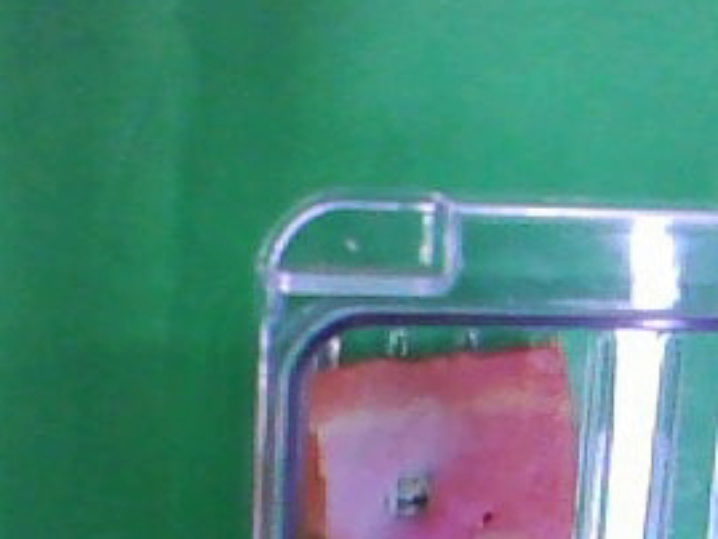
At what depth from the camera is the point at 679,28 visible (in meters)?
0.199

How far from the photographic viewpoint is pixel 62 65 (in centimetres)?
17.5

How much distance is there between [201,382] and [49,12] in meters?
0.054

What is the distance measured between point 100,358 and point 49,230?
0.019m

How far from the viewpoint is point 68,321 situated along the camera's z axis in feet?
0.588

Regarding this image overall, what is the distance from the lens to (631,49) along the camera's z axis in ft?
0.646

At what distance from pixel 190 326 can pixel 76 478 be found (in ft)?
0.087

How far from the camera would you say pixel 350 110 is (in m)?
0.187

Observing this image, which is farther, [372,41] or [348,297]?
[372,41]

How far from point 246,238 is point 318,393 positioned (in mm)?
24

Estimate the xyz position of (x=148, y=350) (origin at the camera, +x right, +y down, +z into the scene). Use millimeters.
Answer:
(-29, 11, 183)

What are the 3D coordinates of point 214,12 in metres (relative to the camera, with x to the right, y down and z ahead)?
(-0.019, -0.035, 0.180)

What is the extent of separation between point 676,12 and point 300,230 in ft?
0.267

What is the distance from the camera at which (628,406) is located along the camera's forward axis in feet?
0.668

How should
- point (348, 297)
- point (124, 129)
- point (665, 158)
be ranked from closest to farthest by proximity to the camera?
point (348, 297), point (124, 129), point (665, 158)

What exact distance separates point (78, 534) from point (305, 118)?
6.7cm

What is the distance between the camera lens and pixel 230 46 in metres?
0.181

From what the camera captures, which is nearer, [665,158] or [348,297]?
[348,297]

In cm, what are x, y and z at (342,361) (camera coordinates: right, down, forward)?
(-0.2, 1.3, 18.9)

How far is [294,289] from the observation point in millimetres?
143

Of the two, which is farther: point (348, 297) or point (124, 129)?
point (124, 129)

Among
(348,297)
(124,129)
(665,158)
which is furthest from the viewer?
(665,158)

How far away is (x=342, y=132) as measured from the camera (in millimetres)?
187
